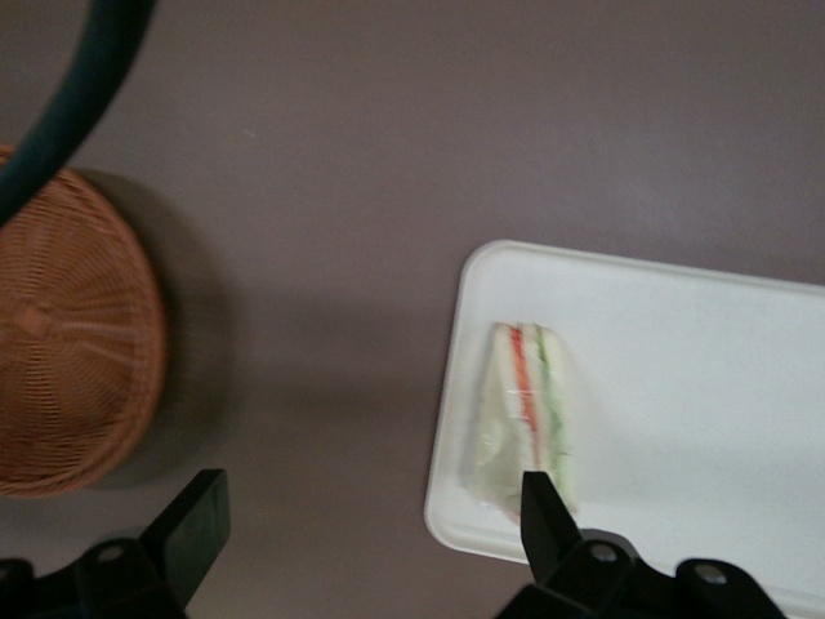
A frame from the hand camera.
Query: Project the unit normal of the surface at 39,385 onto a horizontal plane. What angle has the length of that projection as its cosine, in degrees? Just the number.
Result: 79
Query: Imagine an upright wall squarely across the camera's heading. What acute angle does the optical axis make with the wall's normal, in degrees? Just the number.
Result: 79
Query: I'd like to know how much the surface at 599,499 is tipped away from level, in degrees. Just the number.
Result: 0
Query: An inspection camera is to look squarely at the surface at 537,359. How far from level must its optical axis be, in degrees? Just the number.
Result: 88
